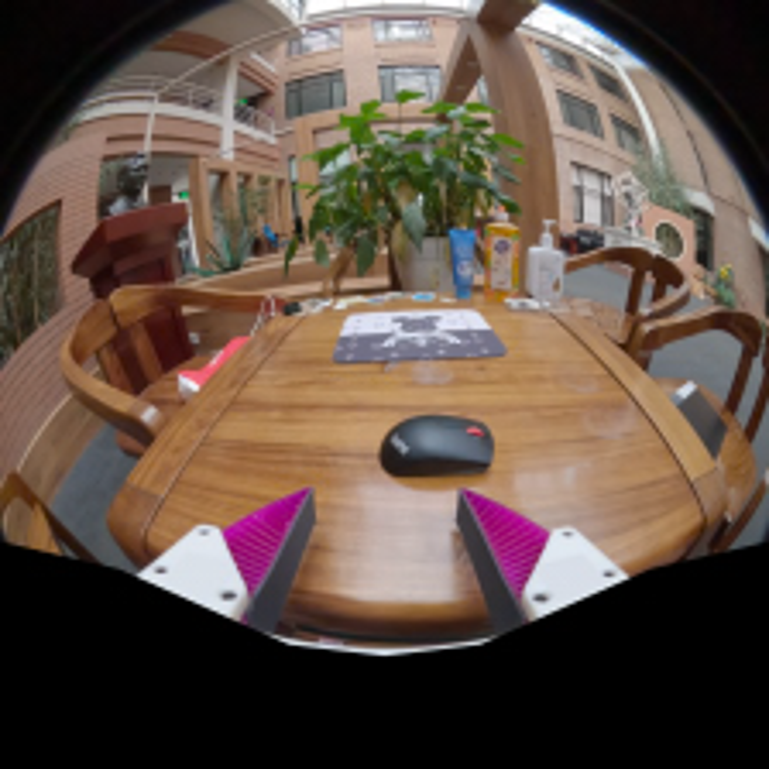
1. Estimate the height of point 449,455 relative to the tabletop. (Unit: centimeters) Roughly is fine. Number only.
2
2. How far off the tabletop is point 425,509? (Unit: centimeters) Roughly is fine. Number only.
0
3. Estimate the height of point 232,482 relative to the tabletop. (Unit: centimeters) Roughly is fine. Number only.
0
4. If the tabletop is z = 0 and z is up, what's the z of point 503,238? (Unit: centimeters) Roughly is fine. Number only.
14
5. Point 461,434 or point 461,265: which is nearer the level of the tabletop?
point 461,434
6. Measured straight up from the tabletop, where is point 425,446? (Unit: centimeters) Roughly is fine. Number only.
2
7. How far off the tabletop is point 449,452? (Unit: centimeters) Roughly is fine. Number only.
2
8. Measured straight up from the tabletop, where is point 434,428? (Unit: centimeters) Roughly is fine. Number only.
3
